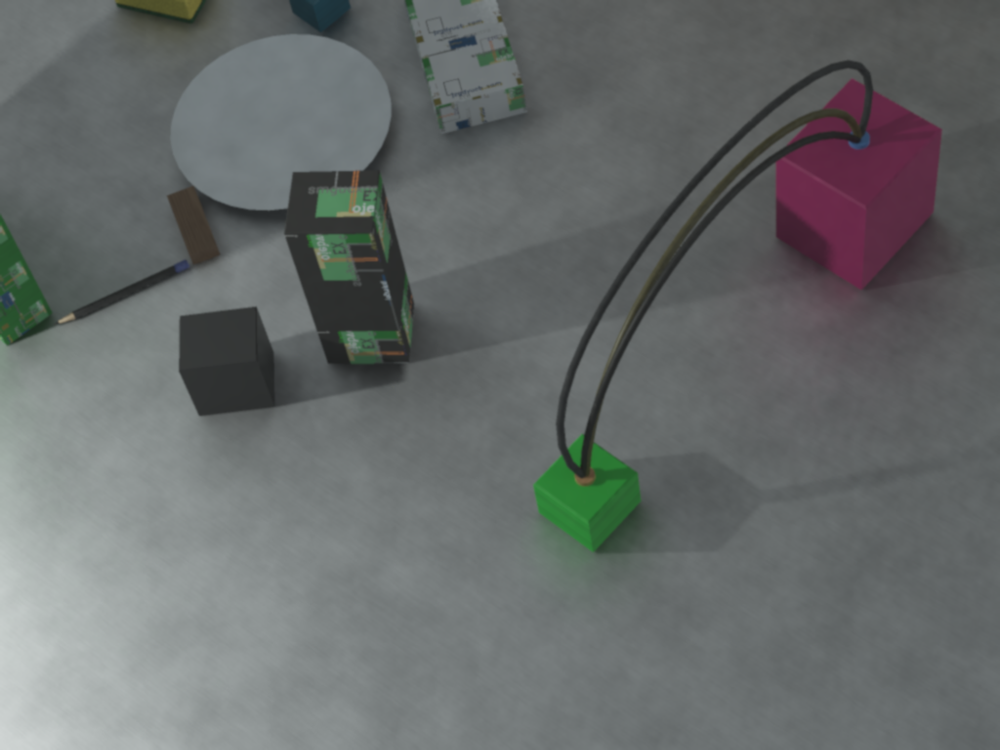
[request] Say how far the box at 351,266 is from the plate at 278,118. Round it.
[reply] 1 ft
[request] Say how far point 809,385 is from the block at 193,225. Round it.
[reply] 2 ft
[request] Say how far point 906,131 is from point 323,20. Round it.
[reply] 2 ft
